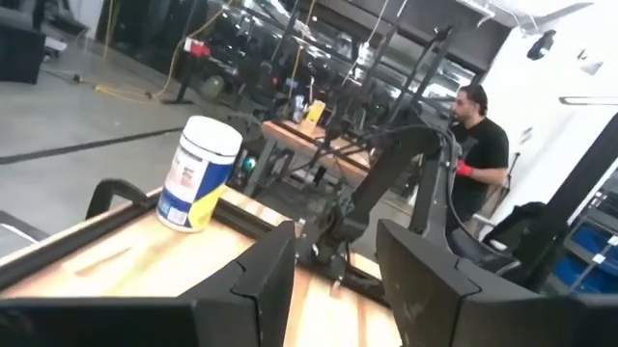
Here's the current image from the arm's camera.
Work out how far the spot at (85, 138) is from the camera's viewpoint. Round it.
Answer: 2.5 m
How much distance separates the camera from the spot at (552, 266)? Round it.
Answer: 2.3 m
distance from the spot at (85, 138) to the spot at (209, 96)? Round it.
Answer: 2.5 m
